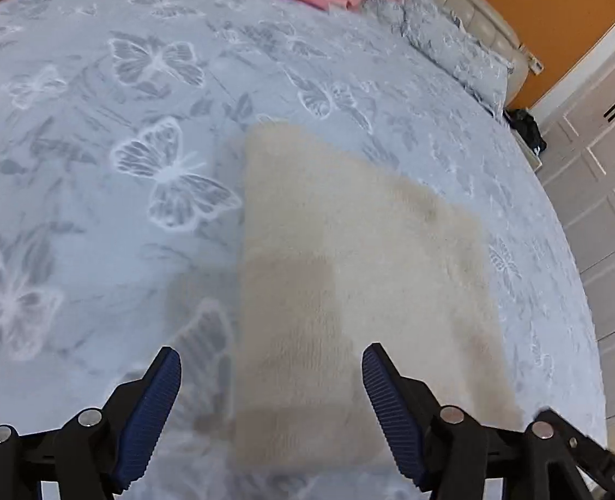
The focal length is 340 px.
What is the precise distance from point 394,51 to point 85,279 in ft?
3.661

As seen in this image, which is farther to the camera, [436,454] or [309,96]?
[309,96]

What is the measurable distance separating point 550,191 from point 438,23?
1.330m

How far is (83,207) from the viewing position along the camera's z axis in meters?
0.206

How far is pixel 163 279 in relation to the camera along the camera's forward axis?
8.47 inches

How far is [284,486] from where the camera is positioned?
0.184 metres

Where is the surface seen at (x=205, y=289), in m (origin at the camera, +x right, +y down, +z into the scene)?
(-0.072, 0.028, 0.229)

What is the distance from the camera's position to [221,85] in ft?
1.190

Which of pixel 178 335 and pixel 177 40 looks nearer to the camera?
pixel 178 335

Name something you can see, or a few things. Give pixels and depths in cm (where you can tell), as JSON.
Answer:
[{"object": "butterfly-print bedspread", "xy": [26, 152], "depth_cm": 19.7}, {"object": "patterned pillow", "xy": [451, 37], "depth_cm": 122.3}, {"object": "cream knitted garment", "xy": [353, 289]}]

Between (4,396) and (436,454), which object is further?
(4,396)

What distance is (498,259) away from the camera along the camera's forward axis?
20.26 inches

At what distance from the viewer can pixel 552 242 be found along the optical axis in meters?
0.862

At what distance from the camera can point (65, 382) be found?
0.148 m

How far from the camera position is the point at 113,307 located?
7.38 inches

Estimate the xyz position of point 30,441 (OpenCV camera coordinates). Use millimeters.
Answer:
(-70, 50, 53)

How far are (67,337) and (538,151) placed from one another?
2589mm

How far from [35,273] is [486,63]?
1818mm
